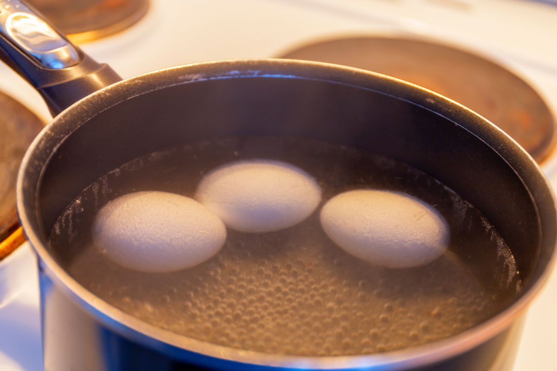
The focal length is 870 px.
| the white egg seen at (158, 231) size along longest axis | 53mm |
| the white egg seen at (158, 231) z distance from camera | 344mm |
